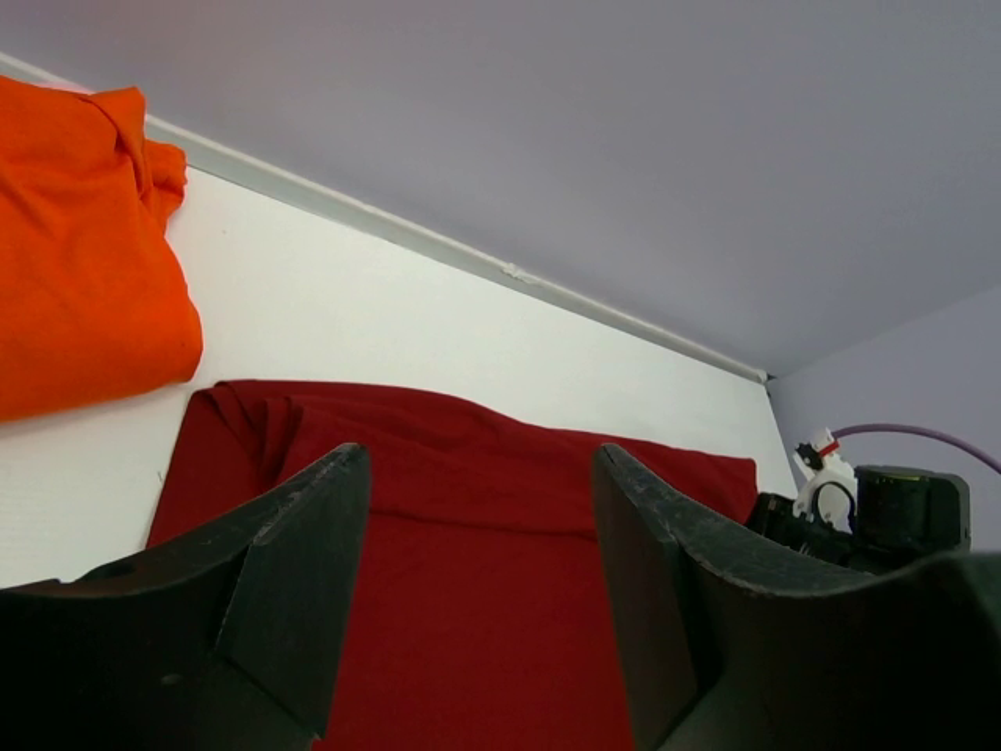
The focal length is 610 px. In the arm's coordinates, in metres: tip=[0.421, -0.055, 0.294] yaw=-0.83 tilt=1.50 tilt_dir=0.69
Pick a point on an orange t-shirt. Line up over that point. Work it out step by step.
Orange t-shirt: pixel (78, 265)
Where the gripper would land: (187, 639)
Gap right in the picture ≈ -0.115 m
Gap up in the picture ≈ 0.162 m
Picture right, in the arm's axes = (cos(yaw), sin(yaw)) = (cos(-0.83), sin(-0.83)) = (0.675, -0.738)
Picture up, in the arm's axes = (-sin(yaw), cos(yaw)) = (0.738, 0.675)
Move = gap right × picture right + gap up × picture up = -0.115 × (0.675, -0.738) + 0.162 × (0.738, 0.675) = (0.042, 0.194) m
Target = tip + move = (0.421, -0.055) + (0.042, 0.194) = (0.463, 0.139) m
Length of the move = √(0.042² + 0.194²) = 0.198 m
Lined up to begin with (within 0.02 m)? 0.198 ≥ 0.02, so no
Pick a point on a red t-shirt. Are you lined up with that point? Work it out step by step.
Red t-shirt: pixel (470, 515)
Where the gripper would land: (187, 639)
Gap right in the picture ≈ 0.176 m
Gap up in the picture ≈ 0.113 m
Picture right, in the arm's axes = (cos(yaw), sin(yaw)) = (cos(-0.83), sin(-0.83)) = (0.675, -0.738)
Picture up, in the arm's axes = (-sin(yaw), cos(yaw)) = (0.738, 0.675)
Move = gap right × picture right + gap up × picture up = 0.176 × (0.675, -0.738) + 0.113 × (0.738, 0.675) = (0.202, -0.054) m
Target = tip + move = (0.421, -0.055) + (0.202, -0.054) = (0.623, -0.109) m
Length of the move = √(0.202² + (-0.054)²) = 0.209 m
Lined up (within 0.02 m)? 0.209 ≥ 0.02, so no
